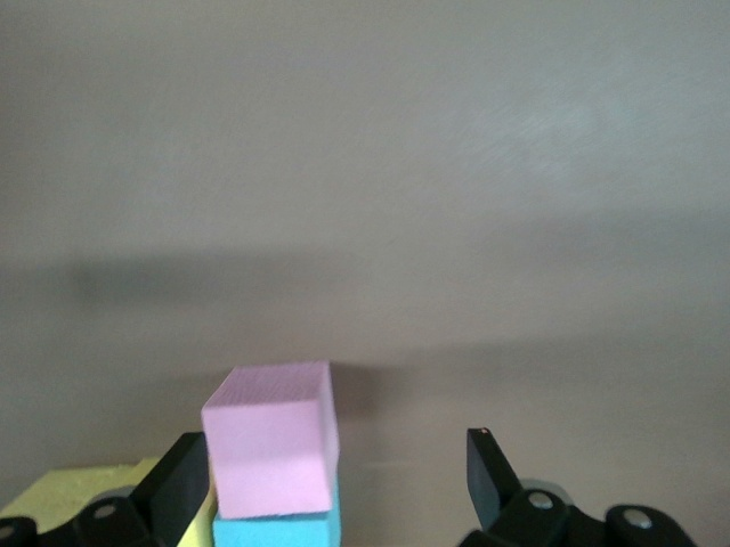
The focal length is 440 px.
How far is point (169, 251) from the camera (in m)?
0.268
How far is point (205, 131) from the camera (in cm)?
25.6
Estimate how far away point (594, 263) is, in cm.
26.9
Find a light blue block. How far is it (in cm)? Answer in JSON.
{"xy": [308, 529], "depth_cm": 23.1}
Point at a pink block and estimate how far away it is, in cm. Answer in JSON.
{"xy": [269, 422], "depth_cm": 21.9}
